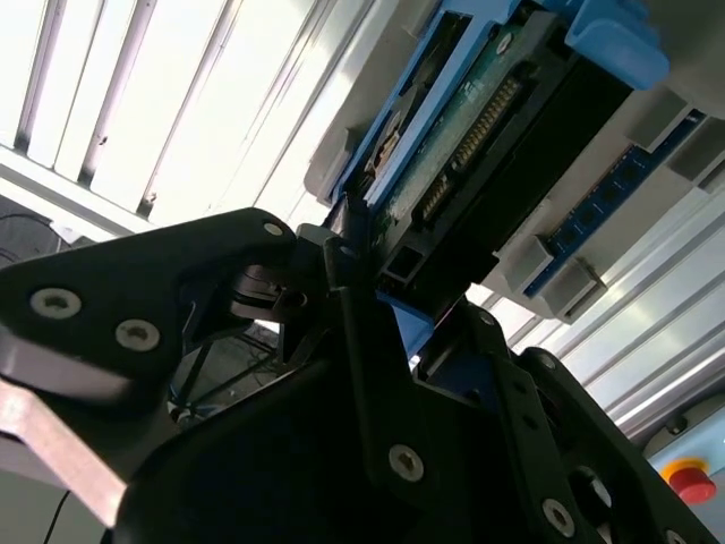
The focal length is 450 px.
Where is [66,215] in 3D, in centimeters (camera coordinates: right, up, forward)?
(-19.9, 3.7, 30.1)

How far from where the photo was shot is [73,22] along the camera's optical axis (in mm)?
243

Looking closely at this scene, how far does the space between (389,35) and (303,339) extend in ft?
0.643

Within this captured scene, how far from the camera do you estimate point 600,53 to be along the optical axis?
0.086m

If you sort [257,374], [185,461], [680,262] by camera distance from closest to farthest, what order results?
[185,461]
[680,262]
[257,374]

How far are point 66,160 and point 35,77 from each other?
1.93 inches

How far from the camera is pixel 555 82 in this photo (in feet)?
0.299

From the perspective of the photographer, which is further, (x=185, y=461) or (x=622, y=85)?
(x=622, y=85)

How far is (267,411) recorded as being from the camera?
0.231 feet

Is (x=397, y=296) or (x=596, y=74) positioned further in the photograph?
(x=397, y=296)

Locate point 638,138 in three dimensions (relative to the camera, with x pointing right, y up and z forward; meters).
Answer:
(0.157, 0.074, 0.251)

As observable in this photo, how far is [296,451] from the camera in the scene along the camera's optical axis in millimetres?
67

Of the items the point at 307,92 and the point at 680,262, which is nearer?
the point at 307,92

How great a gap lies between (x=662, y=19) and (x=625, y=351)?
0.961ft

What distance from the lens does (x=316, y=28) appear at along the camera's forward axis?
241 mm

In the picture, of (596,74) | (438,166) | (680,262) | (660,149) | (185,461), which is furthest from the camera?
(680,262)

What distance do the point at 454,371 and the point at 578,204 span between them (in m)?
0.210

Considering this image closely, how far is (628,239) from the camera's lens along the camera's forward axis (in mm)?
293

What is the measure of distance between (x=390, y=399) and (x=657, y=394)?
1.311ft

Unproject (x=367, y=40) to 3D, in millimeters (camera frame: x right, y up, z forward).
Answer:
(4, 125, 243)

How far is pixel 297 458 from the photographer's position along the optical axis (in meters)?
0.066

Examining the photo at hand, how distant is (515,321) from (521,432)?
0.899ft

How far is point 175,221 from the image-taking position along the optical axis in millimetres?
305
